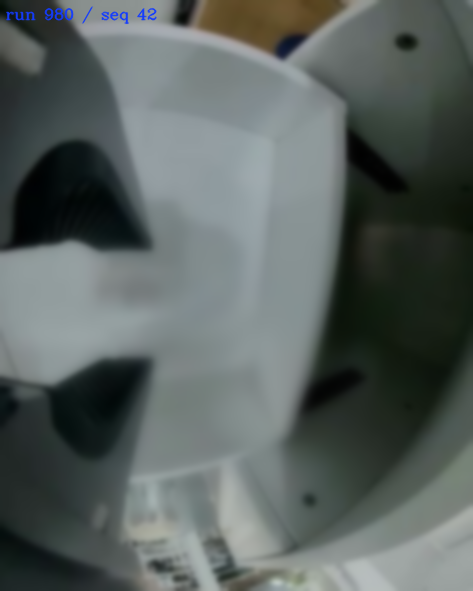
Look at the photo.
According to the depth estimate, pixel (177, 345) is 175 mm from the camera.
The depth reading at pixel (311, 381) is 266 mm.
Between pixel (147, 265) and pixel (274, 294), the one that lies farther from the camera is pixel (274, 294).
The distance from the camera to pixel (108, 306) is 143 mm.
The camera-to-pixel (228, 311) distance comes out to 180 mm.
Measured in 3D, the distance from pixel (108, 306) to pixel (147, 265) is 53 mm.
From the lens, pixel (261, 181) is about 151 mm away.
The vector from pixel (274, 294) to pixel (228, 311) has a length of 49 mm.
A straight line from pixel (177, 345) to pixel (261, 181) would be 178 mm long.
